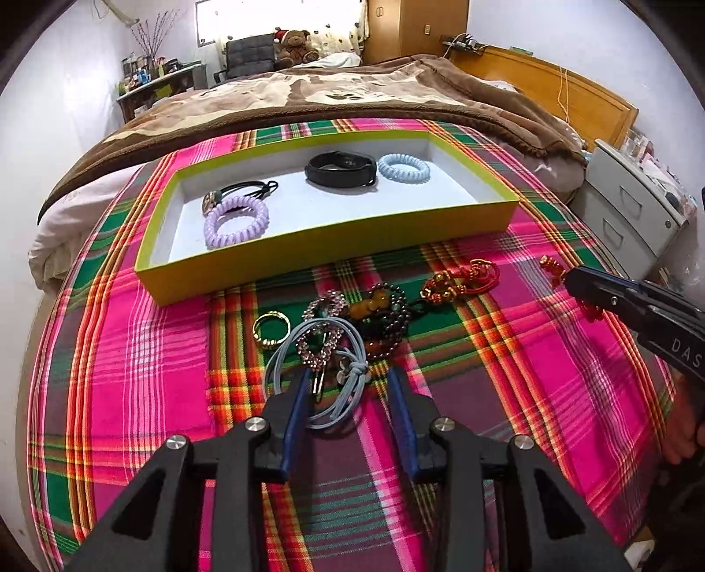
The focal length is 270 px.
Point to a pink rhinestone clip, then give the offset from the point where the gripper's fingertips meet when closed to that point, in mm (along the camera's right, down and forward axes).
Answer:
[320,335], offset (-14, -19, 4)

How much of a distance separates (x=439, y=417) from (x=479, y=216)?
152 mm

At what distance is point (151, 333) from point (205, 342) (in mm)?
42

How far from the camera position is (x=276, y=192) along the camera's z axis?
0.217 meters

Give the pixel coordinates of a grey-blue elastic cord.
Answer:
(317, 374)

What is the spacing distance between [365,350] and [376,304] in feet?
0.076

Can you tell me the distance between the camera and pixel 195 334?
0.455ft

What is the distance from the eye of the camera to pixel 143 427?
0.104m

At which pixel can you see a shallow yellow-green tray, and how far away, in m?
[317,247], 0.154 m

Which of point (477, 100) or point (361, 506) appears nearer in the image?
point (361, 506)

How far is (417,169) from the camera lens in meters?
0.253

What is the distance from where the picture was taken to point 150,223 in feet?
0.495

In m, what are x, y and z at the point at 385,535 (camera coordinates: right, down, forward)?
(0.016, 0.099, 0.083)

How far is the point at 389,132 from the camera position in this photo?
24.9 cm

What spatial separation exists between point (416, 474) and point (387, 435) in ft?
0.163

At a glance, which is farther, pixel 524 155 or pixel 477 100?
pixel 477 100

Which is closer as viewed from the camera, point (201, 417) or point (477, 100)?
point (201, 417)

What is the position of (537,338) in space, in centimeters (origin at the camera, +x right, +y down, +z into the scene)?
(12.0, 2.2, 14.1)

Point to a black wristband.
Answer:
(342, 170)

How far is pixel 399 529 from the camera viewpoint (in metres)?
0.084

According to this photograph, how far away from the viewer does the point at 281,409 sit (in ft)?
0.283

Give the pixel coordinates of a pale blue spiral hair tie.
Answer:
[403,167]

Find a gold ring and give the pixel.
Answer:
[271, 330]
